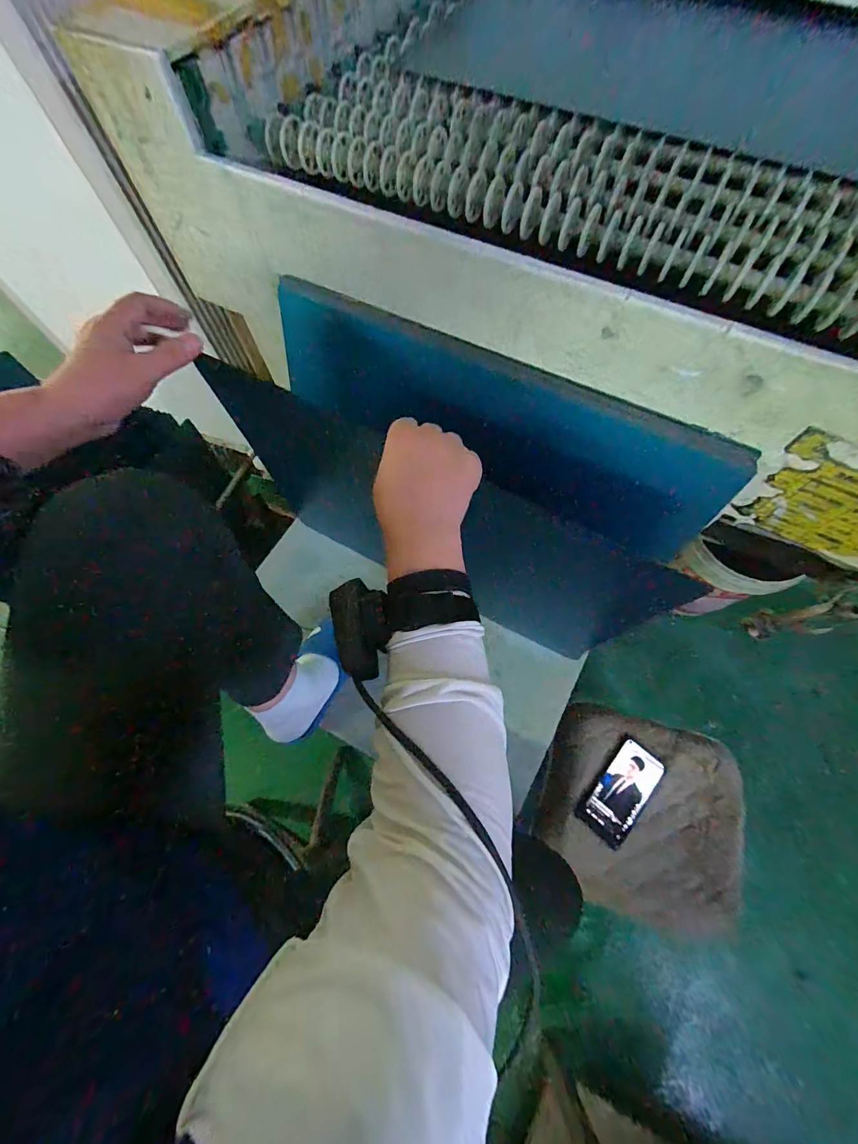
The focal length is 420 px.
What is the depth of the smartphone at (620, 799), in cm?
69.7
